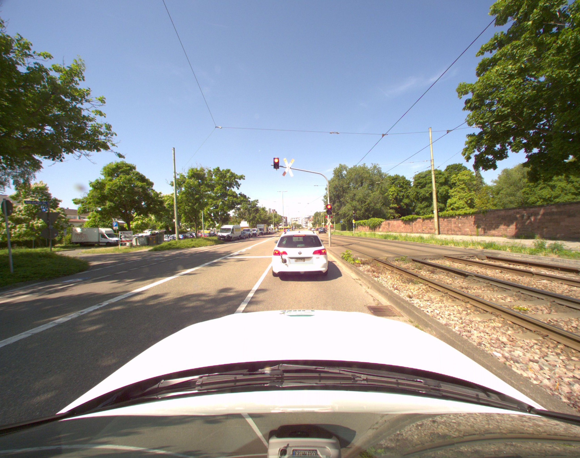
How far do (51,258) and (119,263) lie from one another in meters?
2.73

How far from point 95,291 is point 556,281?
38.9 feet

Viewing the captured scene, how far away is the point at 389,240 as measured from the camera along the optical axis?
18.8m

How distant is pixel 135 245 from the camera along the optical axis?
85.5 ft

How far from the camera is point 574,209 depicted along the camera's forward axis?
11.4 m

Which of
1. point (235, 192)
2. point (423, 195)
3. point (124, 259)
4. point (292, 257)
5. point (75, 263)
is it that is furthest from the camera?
point (423, 195)

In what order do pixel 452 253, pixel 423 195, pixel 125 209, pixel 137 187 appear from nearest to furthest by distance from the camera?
pixel 452 253 → pixel 137 187 → pixel 125 209 → pixel 423 195

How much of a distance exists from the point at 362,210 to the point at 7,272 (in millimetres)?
52172

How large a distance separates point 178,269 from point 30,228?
35516 mm

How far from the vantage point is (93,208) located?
69.0 feet

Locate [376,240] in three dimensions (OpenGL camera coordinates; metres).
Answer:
(7.45, -1.18, -19.52)

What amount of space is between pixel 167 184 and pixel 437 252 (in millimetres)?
26836

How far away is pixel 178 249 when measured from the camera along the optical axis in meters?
21.1

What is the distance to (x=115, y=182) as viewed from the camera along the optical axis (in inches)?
858

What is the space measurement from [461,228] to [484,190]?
6264 centimetres

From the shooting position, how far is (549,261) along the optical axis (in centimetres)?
744

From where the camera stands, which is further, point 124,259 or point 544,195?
point 544,195

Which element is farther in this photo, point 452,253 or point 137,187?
point 137,187

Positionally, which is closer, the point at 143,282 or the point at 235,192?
the point at 143,282

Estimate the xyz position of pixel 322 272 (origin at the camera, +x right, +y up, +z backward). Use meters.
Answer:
(0.84, -1.28, -6.35)

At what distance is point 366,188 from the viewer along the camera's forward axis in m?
50.7

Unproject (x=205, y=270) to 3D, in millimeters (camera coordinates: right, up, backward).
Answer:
(-3420, -1636, -8363)

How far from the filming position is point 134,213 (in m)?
26.3
